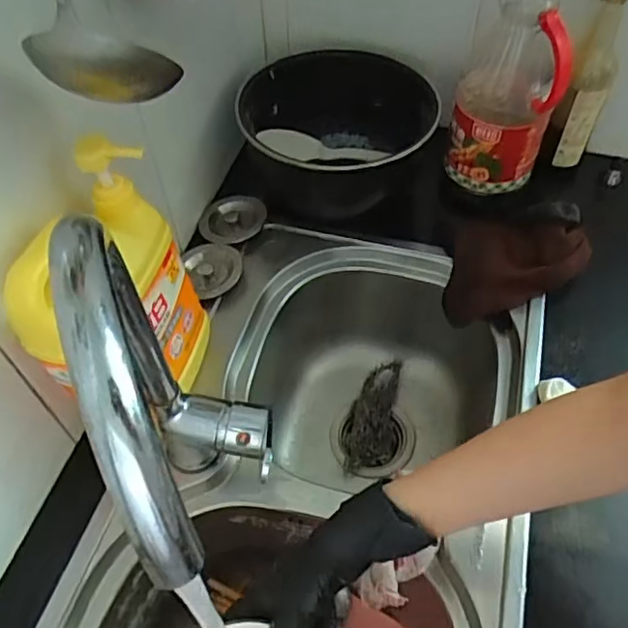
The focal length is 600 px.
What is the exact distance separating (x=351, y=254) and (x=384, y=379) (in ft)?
0.602

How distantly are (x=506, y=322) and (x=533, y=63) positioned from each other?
0.941ft

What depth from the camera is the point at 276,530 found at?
0.602 m

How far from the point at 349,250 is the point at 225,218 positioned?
15.7 cm

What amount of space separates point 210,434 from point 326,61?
48.9 cm

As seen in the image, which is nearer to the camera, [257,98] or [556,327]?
[556,327]

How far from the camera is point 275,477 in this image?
573 mm

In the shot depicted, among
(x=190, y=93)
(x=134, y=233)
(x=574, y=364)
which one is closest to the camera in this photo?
(x=134, y=233)

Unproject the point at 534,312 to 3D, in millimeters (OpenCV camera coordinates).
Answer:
(244, -2, 650)

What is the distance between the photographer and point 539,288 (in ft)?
2.195

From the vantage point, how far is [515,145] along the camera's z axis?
67.0cm

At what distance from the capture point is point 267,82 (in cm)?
73.5

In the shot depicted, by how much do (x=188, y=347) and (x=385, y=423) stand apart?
31.1cm

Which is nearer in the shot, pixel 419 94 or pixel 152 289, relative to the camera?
pixel 152 289

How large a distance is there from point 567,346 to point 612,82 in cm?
33.4

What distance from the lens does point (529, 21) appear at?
59.2cm

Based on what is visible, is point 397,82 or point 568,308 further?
point 397,82

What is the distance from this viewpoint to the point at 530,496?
0.389 metres

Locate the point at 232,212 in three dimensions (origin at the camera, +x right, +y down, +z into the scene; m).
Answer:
(-0.099, -0.125, 0.741)

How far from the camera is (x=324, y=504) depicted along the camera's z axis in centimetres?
55.6

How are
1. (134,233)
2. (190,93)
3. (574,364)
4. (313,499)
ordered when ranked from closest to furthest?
(134,233) → (313,499) → (574,364) → (190,93)

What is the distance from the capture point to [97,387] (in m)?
0.228

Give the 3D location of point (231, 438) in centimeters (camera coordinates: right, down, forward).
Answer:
(-6.7, 10.2, 49.8)
